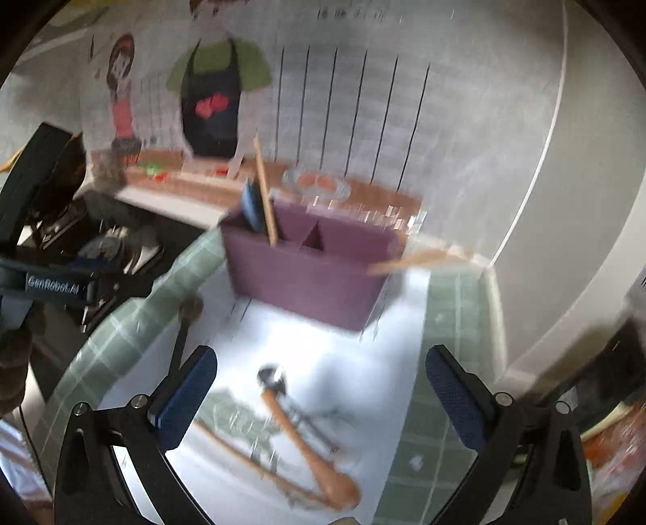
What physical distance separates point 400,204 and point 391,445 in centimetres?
31.5

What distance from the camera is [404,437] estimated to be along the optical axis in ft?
0.664

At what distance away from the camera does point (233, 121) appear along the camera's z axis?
1.154 ft

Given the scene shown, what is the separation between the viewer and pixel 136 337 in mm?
234

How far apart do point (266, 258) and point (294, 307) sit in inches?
2.81

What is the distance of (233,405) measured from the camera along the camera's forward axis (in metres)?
0.214

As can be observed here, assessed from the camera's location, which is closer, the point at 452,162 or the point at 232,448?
the point at 232,448

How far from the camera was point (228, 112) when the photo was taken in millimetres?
343

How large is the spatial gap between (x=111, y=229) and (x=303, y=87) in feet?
1.488

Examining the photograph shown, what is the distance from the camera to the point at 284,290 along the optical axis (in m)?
0.274

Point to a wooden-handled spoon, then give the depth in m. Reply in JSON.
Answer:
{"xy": [295, 439], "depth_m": 0.195}

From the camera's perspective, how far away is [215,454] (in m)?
0.171

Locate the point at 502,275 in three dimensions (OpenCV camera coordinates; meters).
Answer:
(0.262, 0.002, 0.292)

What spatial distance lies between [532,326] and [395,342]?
6.58 inches

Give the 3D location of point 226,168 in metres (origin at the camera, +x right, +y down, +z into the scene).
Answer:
(-0.184, -0.203, 0.422)

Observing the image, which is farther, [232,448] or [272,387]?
[272,387]

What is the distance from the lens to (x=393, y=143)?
0.962ft

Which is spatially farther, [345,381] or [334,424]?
[345,381]
